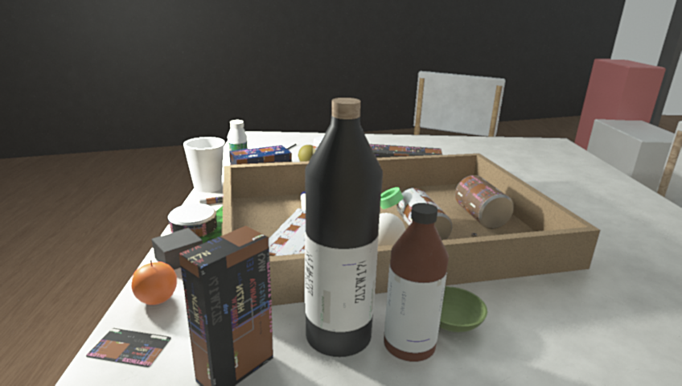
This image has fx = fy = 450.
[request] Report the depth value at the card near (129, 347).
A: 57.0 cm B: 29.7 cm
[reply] A: 57.0 cm
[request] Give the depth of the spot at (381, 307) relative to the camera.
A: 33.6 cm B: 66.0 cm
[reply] B: 66.0 cm
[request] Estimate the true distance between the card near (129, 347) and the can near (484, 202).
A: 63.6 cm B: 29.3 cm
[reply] A: 63.6 cm
